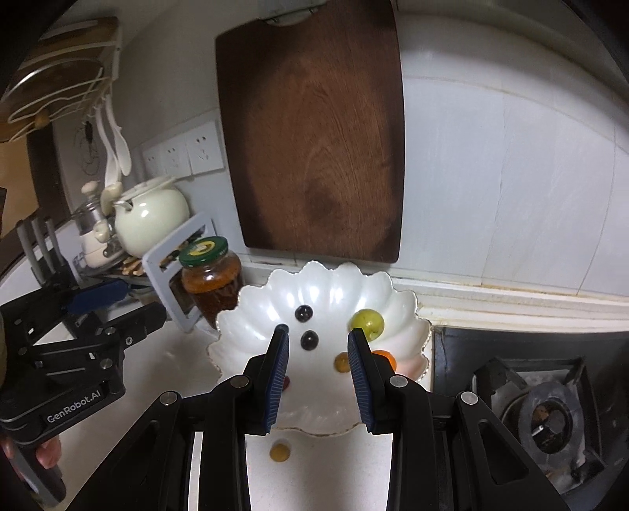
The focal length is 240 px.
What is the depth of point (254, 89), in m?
0.263
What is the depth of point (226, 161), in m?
0.373
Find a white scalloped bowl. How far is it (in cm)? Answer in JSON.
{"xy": [317, 405], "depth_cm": 26.4}
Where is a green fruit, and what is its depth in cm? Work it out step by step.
Location: (370, 320)
Endpoints: (354, 314), (382, 332)
Size in the image = √((382 - 354)² + (332 - 314)²) = 33 px
Physical size ≈ 4.6 cm
Depth = focal length · physical size / size in the image = 240 · 4.6 / 33 = 33.5 cm
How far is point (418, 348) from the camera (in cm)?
26.7
